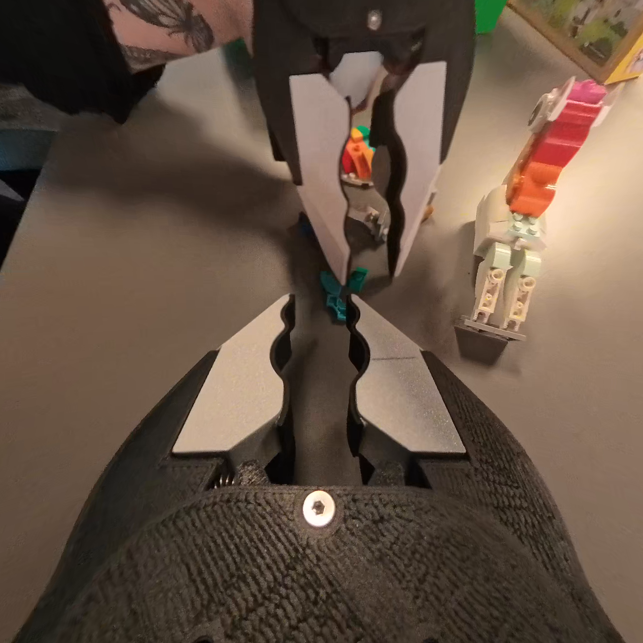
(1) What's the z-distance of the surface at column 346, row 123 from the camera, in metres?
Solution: Roughly 0.122 m.
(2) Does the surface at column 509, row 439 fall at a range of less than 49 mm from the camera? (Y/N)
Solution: N
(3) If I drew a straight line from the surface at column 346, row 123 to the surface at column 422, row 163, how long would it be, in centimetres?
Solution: I'd say 4.4 cm.
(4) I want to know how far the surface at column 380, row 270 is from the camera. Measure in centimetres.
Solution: 18.2 cm.
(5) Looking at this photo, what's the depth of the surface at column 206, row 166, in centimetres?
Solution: 22.3 cm.
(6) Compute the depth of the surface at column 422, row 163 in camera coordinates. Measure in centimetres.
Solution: Looks like 13.8 cm.
